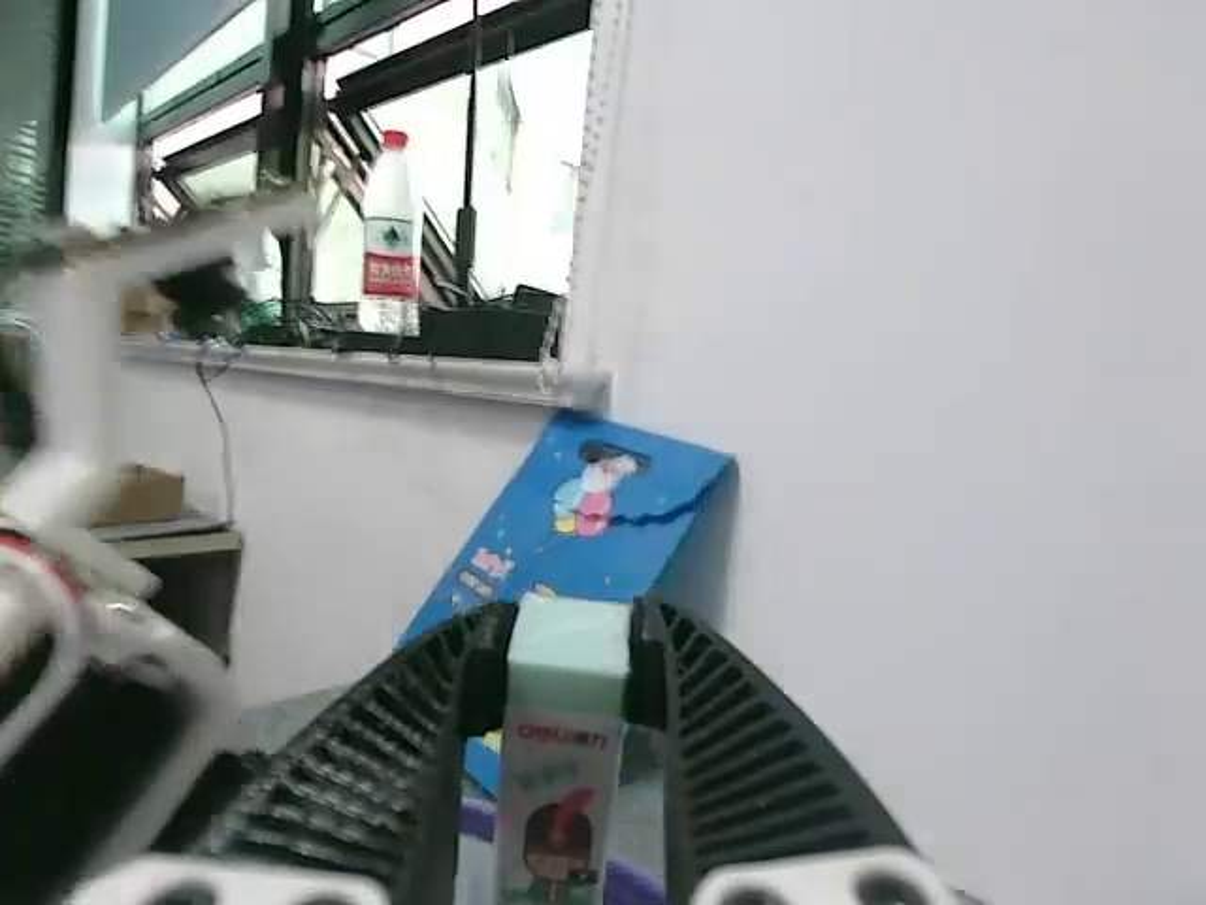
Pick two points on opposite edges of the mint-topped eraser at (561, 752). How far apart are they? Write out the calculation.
True size ≈ 1.7 cm
Opposite edges: (501, 748), (621, 756)
Size in the image = √((621 - 501)² + (756 - 748)²) = 120 px
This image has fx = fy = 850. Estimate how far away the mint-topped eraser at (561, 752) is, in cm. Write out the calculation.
Distance = focal length · true size / size in the image = 850 · 1.7 / 120 = 12.0 cm
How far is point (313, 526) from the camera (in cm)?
101.7
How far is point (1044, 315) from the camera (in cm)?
45.0
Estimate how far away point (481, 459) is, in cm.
78.7
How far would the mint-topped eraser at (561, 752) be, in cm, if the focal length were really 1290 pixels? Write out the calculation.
Distance = focal length · true size / size in the image = 1290 · 1.7 / 120 = 18.3 cm
